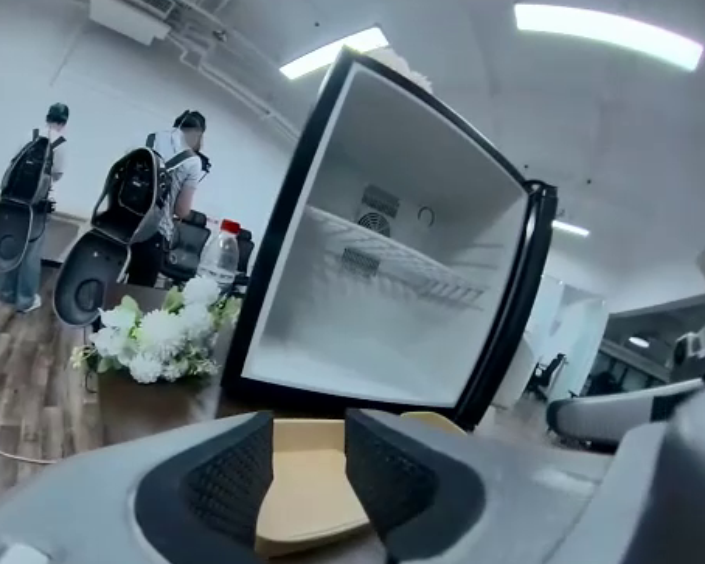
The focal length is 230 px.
Q: What's the camera's distance to the spot at pixel (362, 137)?
A: 39.4 cm.
Q: Not the pixel distance, the real one: how far is the spot at pixel (409, 87) from the spot at pixel (418, 309)?
A: 45.0 cm.
Q: Which is closer to where the photo was taken from, the spot at pixel (266, 382) or the spot at pixel (449, 379)?
A: The spot at pixel (266, 382).
Q: Estimate, in the real 3D scene, the distance from the spot at pixel (449, 379) to the spot at pixel (362, 137).
A: 47.7 cm.
Q: how far away is the spot at pixel (409, 87) from the camera in this shot
A: 27.7 cm.
Q: I want the one farther from the camera, the spot at pixel (418, 309) or the spot at pixel (247, 103).
A: The spot at pixel (247, 103).
